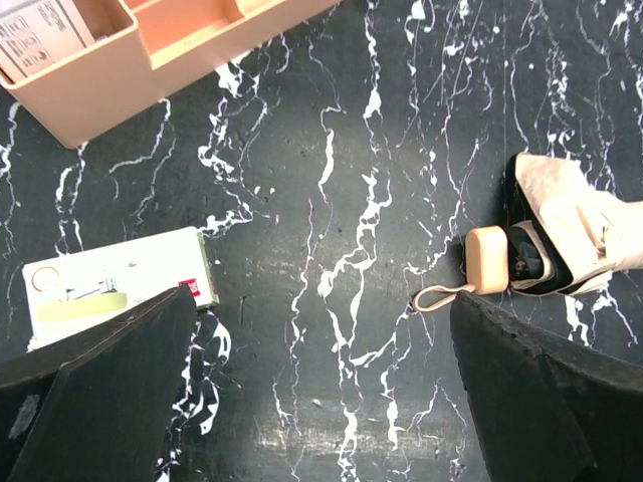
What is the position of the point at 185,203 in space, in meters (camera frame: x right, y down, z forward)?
(-0.104, -0.029, 0.334)

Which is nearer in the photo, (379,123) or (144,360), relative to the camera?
(144,360)

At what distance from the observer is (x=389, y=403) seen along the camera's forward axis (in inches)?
13.06

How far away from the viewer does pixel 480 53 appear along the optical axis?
40.8 cm

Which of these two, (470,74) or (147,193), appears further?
(470,74)

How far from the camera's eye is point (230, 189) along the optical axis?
1.123 feet

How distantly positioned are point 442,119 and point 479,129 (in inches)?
1.42

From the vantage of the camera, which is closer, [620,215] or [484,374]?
[484,374]

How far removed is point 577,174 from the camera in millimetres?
351

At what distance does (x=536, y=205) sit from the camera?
1.085 feet

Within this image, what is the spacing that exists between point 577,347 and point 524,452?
0.026 metres

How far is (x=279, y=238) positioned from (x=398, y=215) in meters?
0.101

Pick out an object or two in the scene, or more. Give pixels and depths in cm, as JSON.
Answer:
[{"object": "printed sheet", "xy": [33, 36], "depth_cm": 24.7}]

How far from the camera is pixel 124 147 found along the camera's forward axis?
33.4 centimetres

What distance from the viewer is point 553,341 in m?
0.096

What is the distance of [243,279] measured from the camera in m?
0.331

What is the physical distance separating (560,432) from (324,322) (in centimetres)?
26.0

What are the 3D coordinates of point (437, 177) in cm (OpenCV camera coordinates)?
(10.0, -5.5, 37.5)
